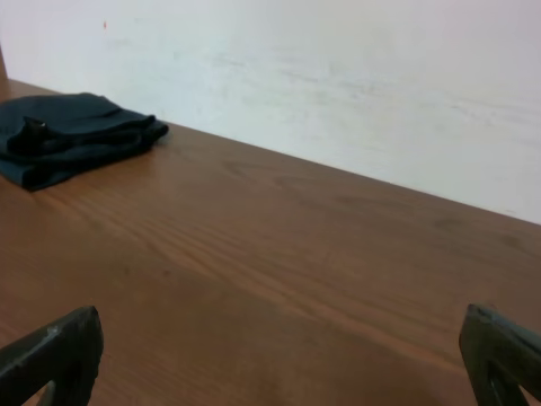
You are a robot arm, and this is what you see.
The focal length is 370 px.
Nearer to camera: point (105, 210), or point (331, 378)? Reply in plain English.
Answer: Between point (105, 210) and point (331, 378), the one that comes first in depth is point (331, 378).
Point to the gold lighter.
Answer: I can't see the gold lighter here.
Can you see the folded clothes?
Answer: yes
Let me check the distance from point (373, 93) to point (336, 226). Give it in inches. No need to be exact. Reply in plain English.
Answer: The segment joining point (373, 93) and point (336, 226) has a length of 9 in.
